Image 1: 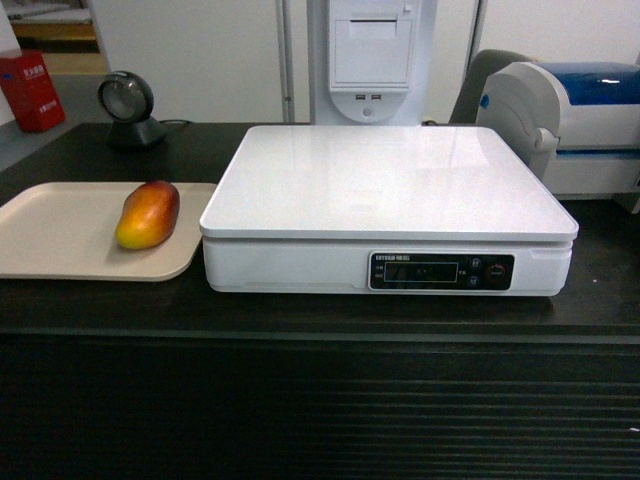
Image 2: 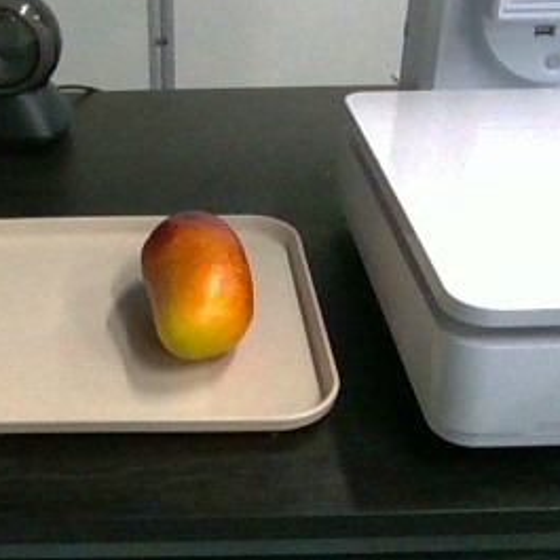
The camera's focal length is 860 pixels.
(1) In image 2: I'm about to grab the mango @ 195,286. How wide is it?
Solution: Approx. 2.3in
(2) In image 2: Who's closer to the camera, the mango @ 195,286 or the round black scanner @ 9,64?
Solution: The mango
